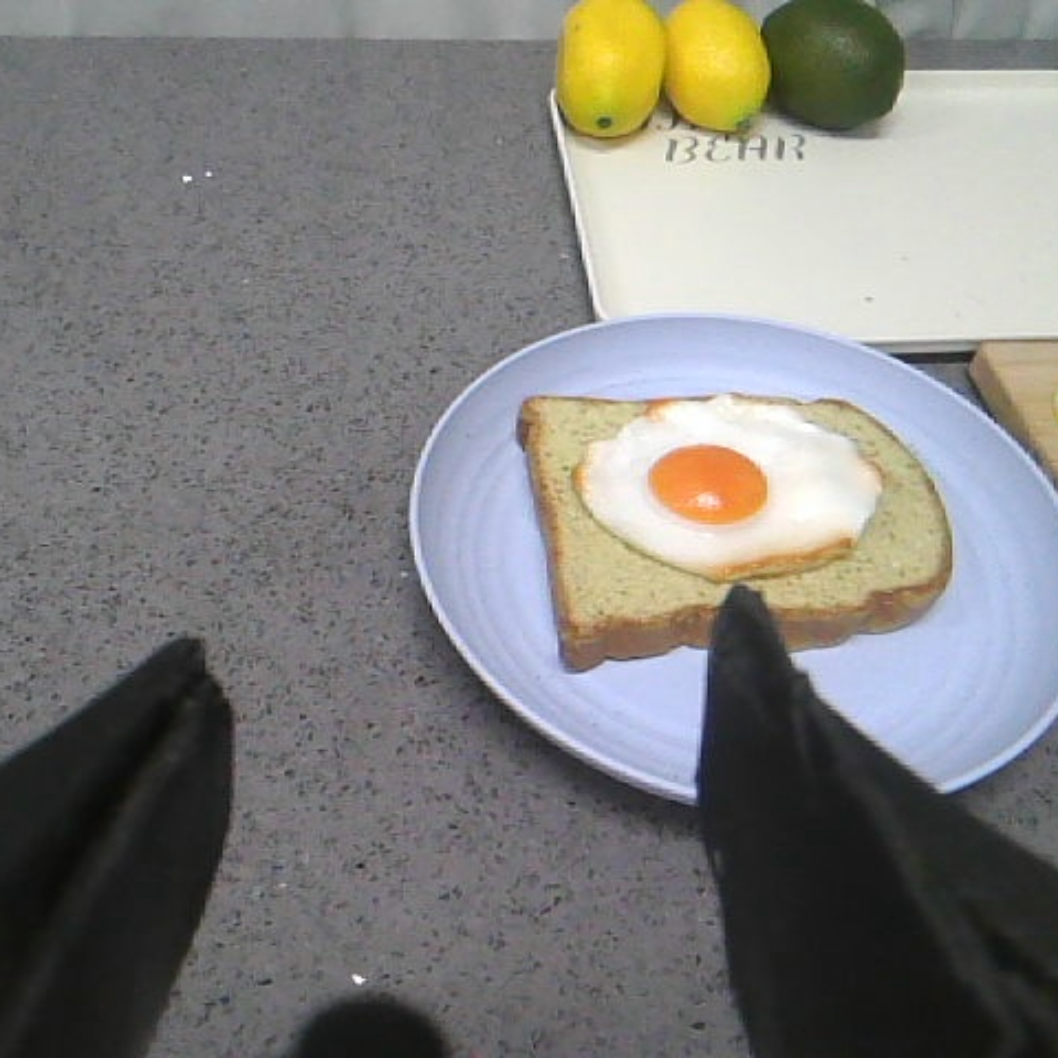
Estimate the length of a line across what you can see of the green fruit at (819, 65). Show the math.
Physical size ≈ 7.0 cm
Endpoints: (772, 65), (904, 65)
Apparent size = 904 - 772 = 132 px
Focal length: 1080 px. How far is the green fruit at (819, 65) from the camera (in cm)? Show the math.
Distance = focal length · physical size / apparent size = 1080 · 7.0 / 132 = 57.3 cm
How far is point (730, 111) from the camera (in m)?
0.604
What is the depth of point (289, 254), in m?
0.534
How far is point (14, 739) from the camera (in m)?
0.336
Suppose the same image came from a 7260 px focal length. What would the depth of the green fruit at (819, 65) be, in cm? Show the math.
Distance = focal length · physical size / apparent size = 7260 · 7.0 / 132 = 385.0 cm
